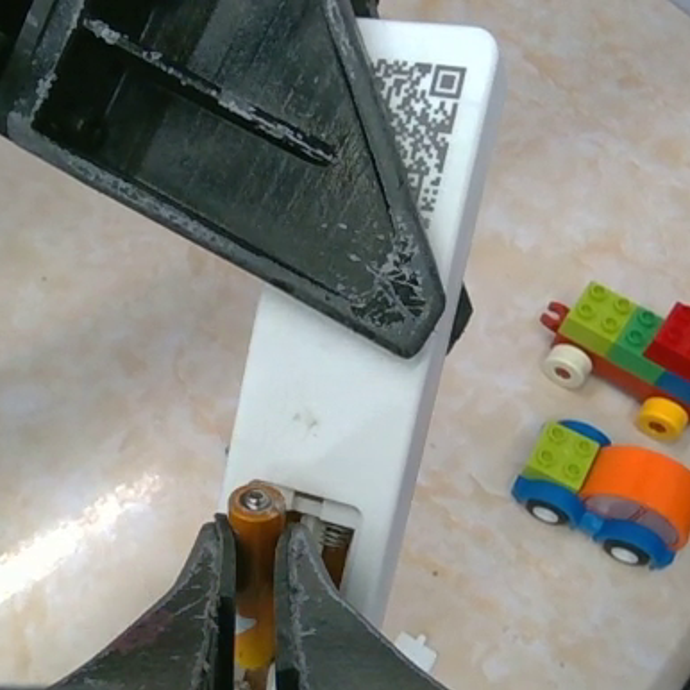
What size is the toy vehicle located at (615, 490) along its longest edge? About 9.1 cm
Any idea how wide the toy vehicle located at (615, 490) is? About 5.5 cm
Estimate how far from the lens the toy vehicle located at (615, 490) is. About 41.5 cm
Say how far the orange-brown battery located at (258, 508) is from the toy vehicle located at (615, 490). About 33.4 cm
